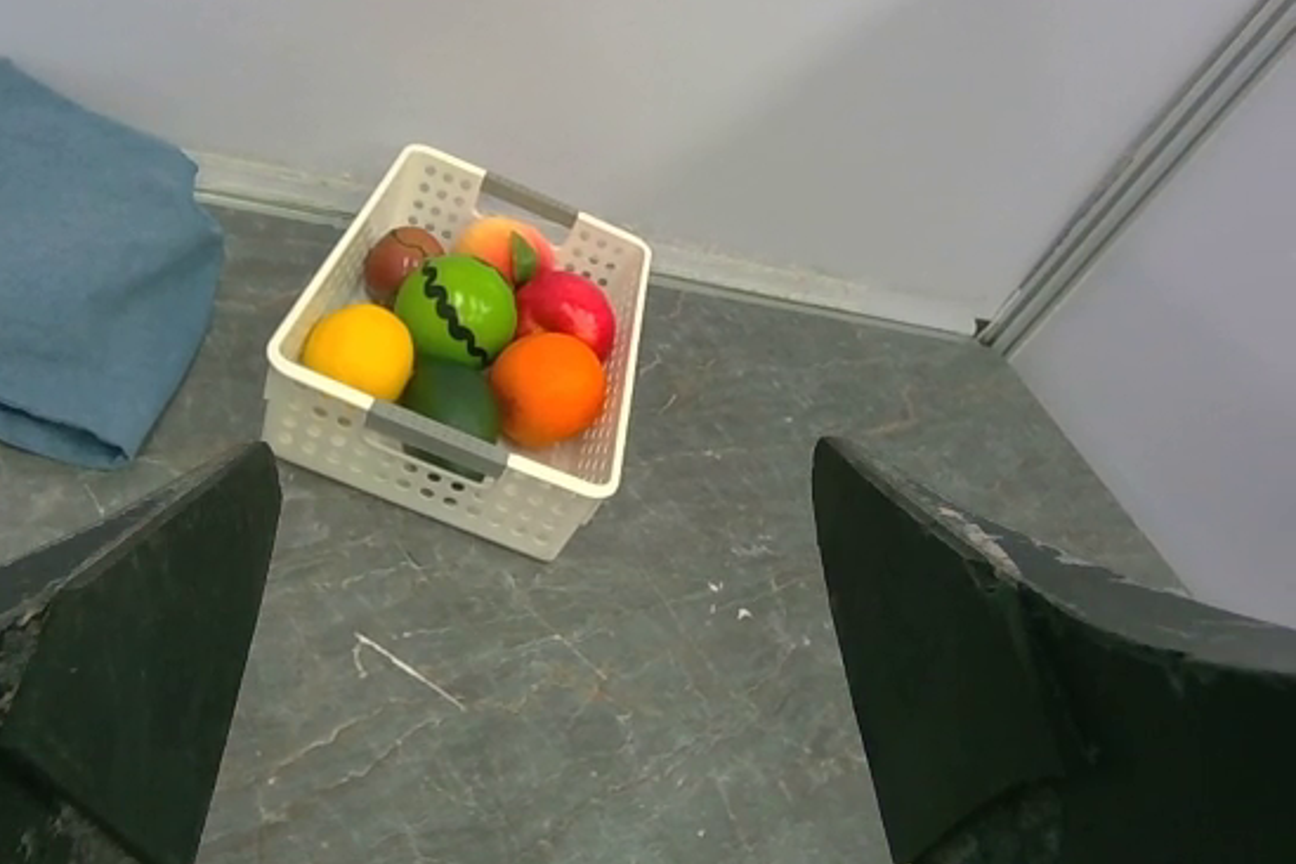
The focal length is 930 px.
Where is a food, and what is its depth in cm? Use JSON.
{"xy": [360, 343], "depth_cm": 56.1}
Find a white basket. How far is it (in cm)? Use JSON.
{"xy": [527, 506], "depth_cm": 53.3}
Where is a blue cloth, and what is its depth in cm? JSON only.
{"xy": [3, 253], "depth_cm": 53.5}
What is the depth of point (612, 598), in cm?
56.7
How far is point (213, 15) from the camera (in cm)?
66.7
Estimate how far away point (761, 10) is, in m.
0.75
